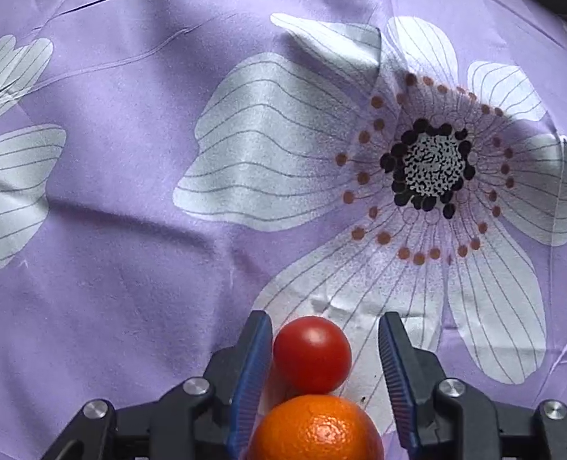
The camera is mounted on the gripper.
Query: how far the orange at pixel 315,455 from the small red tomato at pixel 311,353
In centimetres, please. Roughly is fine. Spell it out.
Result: three centimetres
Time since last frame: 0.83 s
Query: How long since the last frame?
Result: It has been 0.83 s since the last frame.
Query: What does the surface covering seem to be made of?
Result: It seems to be made of fabric.
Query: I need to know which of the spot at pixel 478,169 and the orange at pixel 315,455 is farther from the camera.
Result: the spot at pixel 478,169
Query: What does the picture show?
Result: A black gripper is positioned around a small round red item and an orange fruit, over a purple cloth printed with large white flowers.
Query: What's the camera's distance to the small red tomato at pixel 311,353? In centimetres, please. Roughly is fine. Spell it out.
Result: eleven centimetres
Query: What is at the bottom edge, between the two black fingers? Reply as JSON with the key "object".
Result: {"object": "orange"}
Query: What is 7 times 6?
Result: It's 42.
